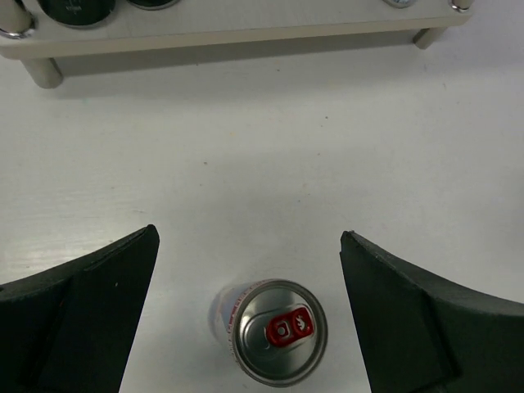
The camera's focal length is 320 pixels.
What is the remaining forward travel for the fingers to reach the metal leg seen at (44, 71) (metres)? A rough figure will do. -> 0.18
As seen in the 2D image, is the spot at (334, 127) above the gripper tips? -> yes
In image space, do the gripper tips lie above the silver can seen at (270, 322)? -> yes
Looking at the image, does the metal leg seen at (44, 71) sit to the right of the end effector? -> no
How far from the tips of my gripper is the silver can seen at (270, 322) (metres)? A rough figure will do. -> 0.05
